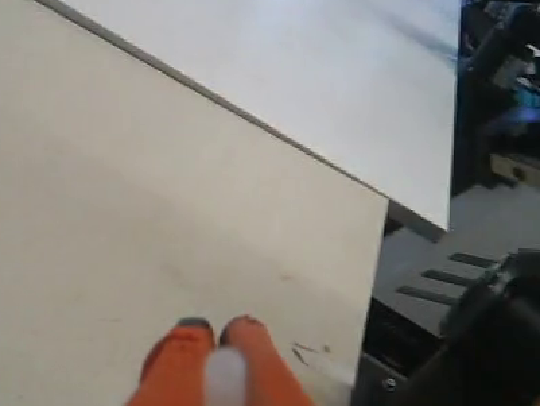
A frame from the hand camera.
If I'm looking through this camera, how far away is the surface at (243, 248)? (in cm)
About 62.8 cm from the camera.
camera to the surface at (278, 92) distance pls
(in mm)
I'd estimate 911 mm.
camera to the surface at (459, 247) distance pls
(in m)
1.627 m.
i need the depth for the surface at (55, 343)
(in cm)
Maybe 45.3 cm.
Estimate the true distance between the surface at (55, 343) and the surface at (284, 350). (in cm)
It's about 19.1 cm.
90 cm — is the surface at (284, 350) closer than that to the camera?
Yes
